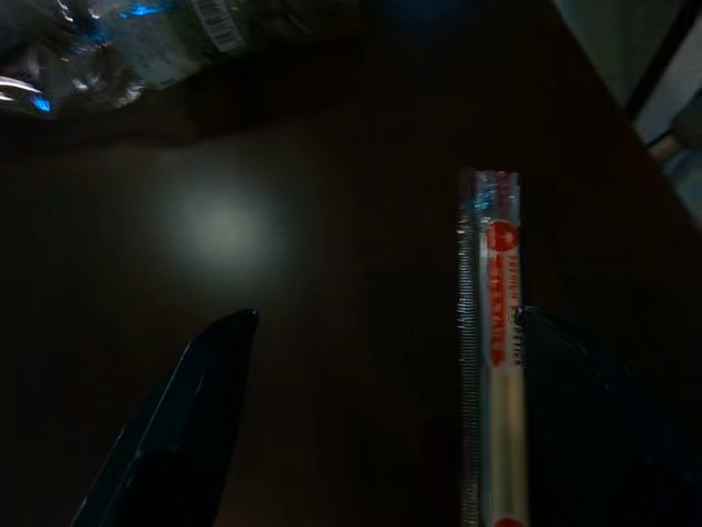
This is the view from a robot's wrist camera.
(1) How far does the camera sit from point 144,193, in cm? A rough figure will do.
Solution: 20 centimeters
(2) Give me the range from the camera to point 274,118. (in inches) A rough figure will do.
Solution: 8 inches
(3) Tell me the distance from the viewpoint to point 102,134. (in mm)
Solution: 213 millimeters
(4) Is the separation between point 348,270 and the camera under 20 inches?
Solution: Yes
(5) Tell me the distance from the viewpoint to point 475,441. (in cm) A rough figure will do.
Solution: 14 centimeters
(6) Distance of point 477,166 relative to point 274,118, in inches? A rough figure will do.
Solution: 4 inches
